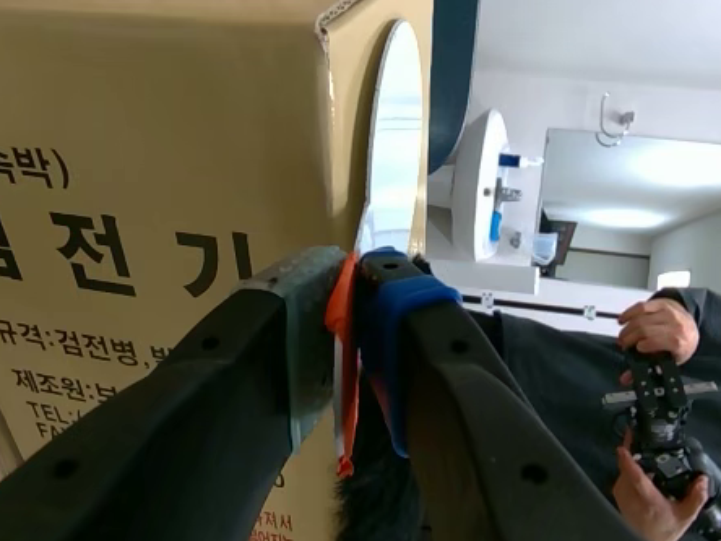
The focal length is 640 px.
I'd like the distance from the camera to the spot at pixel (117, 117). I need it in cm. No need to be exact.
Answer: 11 centimeters.
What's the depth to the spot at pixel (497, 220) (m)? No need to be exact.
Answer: 2.54 meters.
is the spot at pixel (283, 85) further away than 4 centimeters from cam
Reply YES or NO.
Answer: YES.
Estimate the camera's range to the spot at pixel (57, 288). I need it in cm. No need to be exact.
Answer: 14 centimeters.
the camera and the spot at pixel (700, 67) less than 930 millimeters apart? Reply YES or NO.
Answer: NO.
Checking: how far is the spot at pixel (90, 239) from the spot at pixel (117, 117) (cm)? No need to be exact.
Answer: 3 centimeters.
